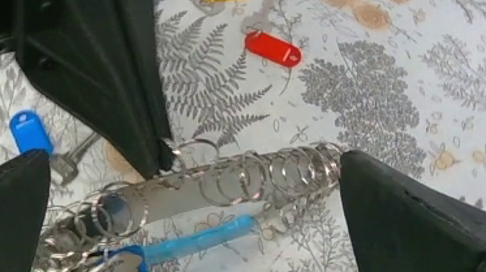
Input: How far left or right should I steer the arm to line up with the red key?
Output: 63 mm right to line up with the red key.
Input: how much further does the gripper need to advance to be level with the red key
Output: About 217 mm along the axis.
